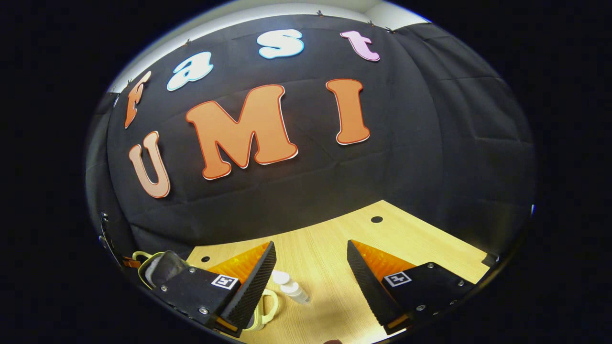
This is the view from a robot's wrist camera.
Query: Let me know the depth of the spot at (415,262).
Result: 32.2cm
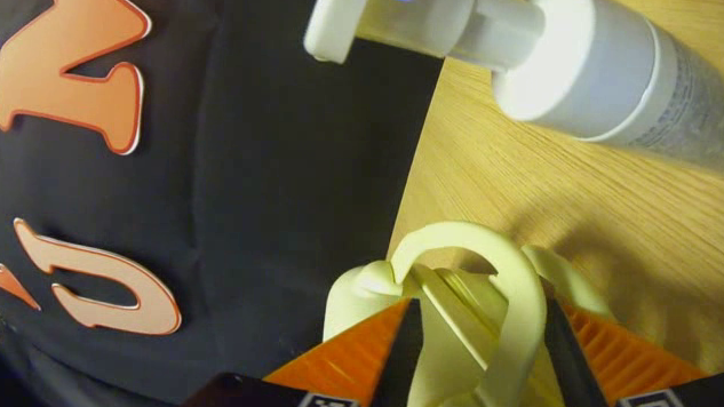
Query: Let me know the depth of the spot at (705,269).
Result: 12.8cm
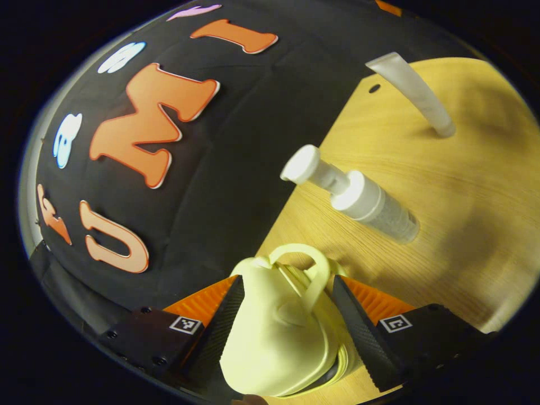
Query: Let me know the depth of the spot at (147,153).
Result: 41.9cm
